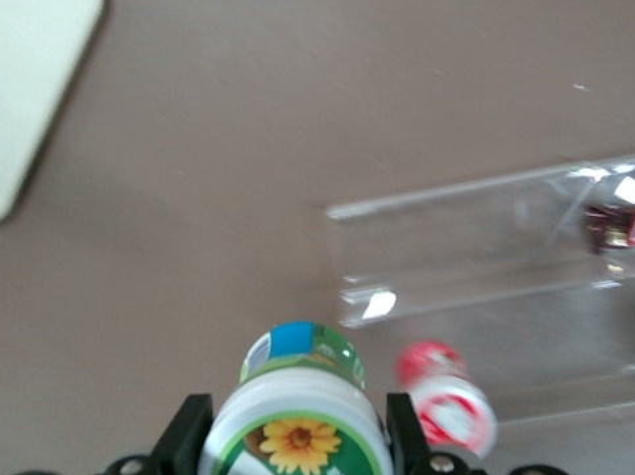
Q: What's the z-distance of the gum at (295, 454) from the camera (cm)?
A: about 13.5cm
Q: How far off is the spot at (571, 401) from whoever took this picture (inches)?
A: about 18.7in
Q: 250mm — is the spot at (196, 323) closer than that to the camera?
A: no
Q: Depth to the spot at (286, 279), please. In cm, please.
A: about 48.3cm
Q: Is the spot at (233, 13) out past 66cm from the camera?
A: no
